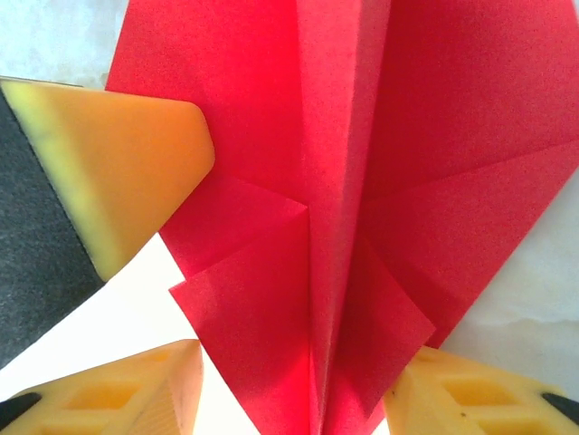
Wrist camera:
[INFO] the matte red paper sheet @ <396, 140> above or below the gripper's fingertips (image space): above
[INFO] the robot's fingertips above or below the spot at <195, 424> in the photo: above
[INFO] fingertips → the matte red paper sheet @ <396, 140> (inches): 2.4
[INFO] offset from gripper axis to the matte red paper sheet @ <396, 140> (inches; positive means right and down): (0.9, -2.1)
